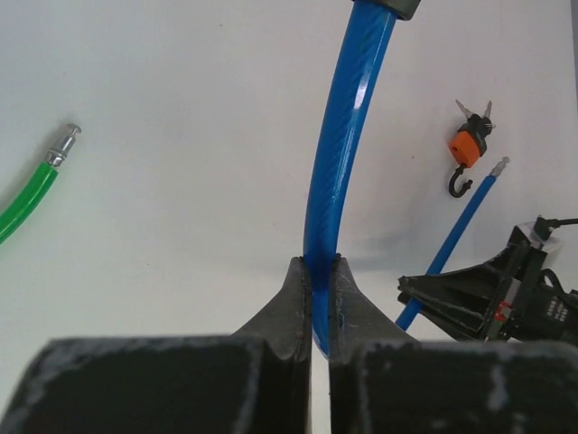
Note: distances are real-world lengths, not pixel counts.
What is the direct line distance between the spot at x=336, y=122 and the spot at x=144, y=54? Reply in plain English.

Straight line: 26.6 cm.

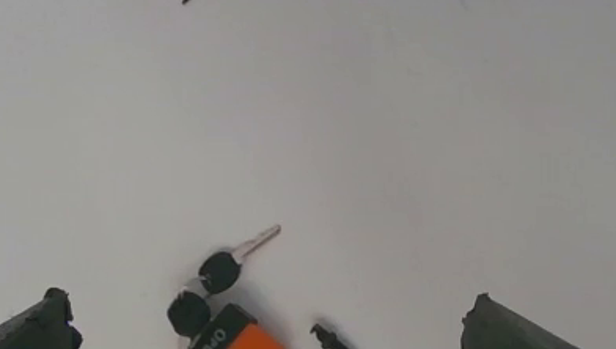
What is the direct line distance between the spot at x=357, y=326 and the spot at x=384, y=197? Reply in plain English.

Straight line: 7.0 cm.

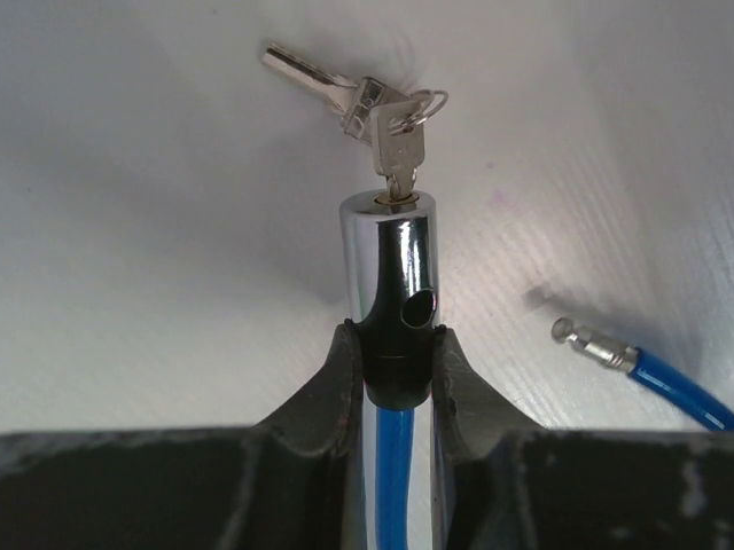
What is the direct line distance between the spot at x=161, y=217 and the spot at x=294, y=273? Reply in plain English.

Straight line: 4.1 cm.

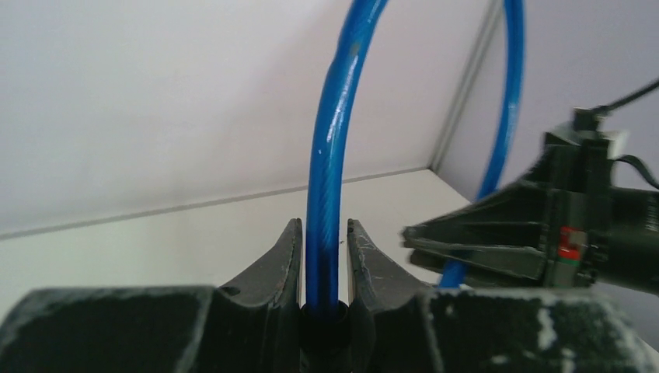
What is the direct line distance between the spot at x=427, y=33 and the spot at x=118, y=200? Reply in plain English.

Straight line: 72.2 cm.

